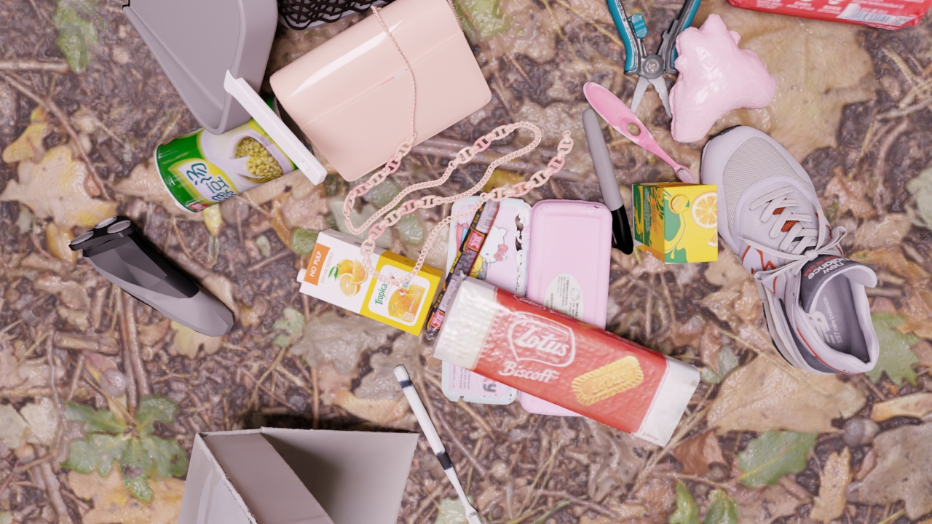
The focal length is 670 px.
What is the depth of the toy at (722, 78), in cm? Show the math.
Endpoints: (709, 14), (709, 130)
Real size: about 9.9 cm
Size in pixels = 130 - 14 = 116 px
Depth = focal length * real size / size in pixels = 670 * 9.9 / 116 = 57.2 cm
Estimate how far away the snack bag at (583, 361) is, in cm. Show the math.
Endpoints: (446, 313), (685, 409)
Real size: about 22.6 cm
Size in pixels = sqrt((685 - 446)^2 + (409 - 313)^2) = 258 px
Depth = focal length * real size / size in pixels = 670 * 22.6 / 258 = 58.7 cm
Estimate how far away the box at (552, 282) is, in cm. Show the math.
Endpoints: (573, 200), (503, 404)
Real size: about 20.0 cm
Size in pixels = sqrt((573 - 503)^2 + (404 - 200)^2) = 216 px
Depth = focal length * real size / size in pixels = 670 * 20.0 / 216 = 62.0 cm
